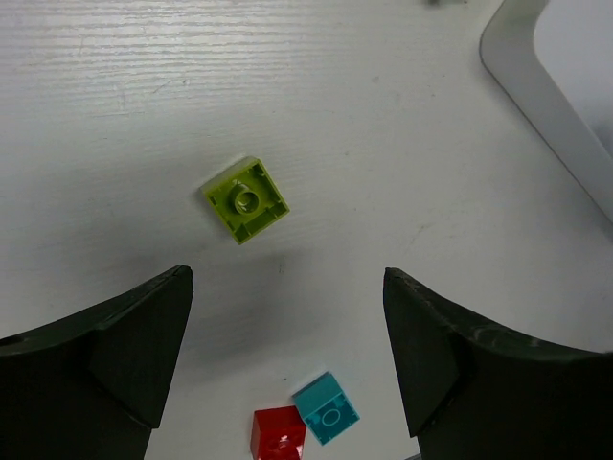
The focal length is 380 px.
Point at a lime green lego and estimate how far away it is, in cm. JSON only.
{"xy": [243, 195], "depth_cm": 19.1}
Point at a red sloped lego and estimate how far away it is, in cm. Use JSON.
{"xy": [280, 428], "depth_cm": 24.2}
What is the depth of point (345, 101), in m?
0.209
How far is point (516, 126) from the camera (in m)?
0.253
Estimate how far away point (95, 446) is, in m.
0.079
